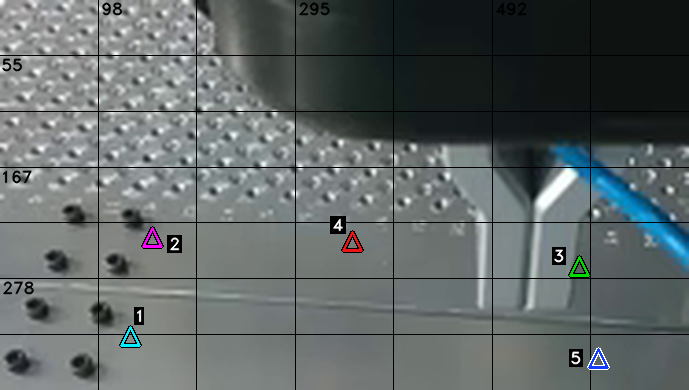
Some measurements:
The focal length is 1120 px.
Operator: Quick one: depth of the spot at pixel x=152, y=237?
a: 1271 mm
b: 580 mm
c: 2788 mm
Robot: b
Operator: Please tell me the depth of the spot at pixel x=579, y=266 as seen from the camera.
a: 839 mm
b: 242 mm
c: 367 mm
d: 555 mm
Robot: d
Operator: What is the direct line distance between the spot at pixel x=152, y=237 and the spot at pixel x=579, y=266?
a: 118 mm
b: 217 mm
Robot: b
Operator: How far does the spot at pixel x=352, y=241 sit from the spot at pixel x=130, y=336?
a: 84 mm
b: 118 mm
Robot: b
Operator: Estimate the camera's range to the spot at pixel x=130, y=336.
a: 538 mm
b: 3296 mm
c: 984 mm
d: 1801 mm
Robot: a
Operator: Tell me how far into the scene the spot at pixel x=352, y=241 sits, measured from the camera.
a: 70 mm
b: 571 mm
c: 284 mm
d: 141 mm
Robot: b
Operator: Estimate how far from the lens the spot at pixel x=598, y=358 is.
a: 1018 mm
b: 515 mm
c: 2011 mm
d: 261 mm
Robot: b
